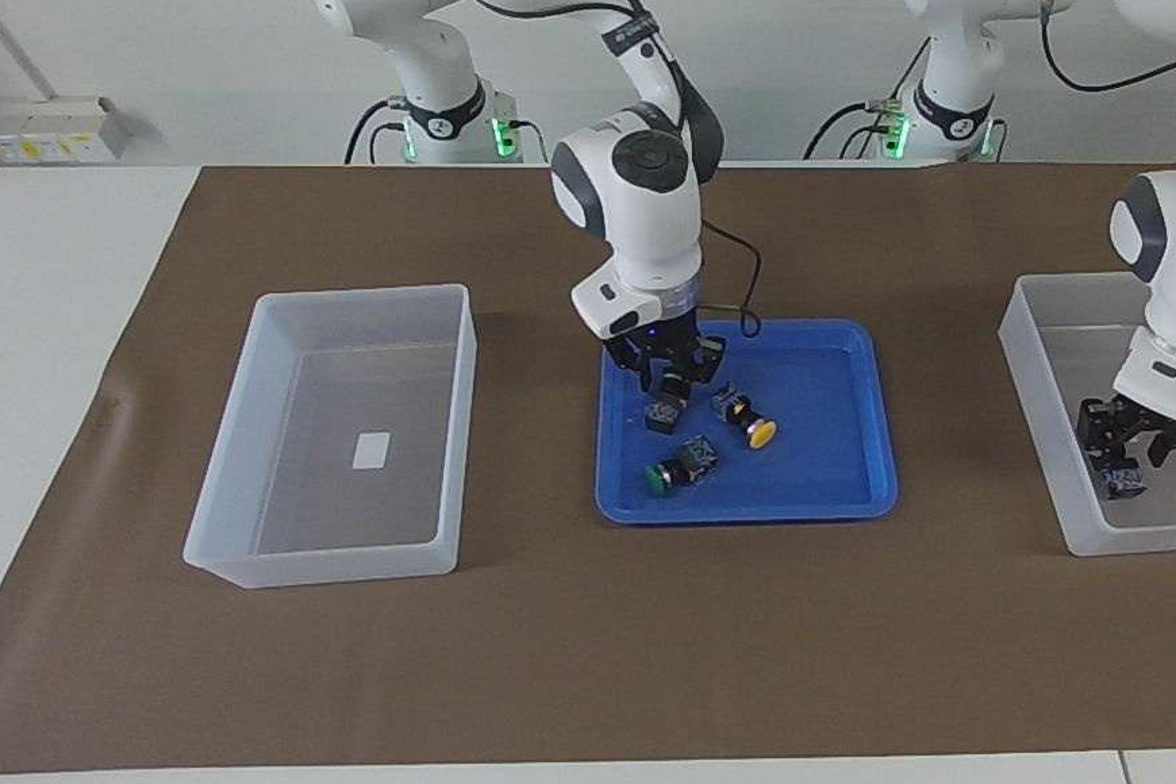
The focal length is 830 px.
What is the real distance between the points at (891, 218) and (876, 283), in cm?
12.5
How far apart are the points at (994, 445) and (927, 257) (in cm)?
29.5
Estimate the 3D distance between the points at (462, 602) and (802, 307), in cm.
54.4
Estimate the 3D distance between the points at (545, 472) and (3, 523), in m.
0.578
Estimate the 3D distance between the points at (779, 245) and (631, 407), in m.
0.331
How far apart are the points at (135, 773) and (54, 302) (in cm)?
62.3
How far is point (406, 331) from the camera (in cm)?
104.3
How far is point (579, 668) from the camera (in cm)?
82.5
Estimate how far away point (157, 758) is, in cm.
77.2
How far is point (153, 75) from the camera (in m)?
1.812
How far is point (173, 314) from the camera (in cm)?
106.2
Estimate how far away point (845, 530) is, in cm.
91.6
